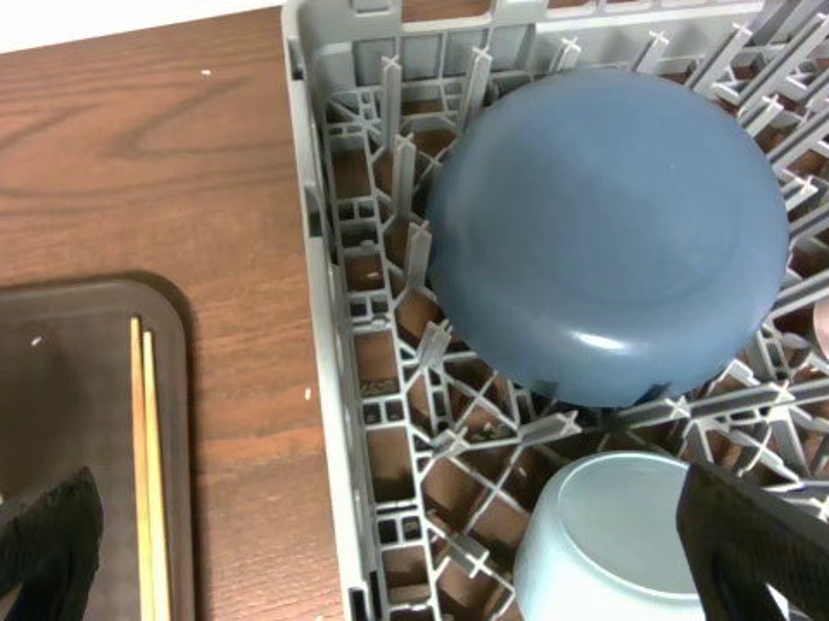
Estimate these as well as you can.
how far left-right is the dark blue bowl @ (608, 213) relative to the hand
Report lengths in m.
right: 0.106

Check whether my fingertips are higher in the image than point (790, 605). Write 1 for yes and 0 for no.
1

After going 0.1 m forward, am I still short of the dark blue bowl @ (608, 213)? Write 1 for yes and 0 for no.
1

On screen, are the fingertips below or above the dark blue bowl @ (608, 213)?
below

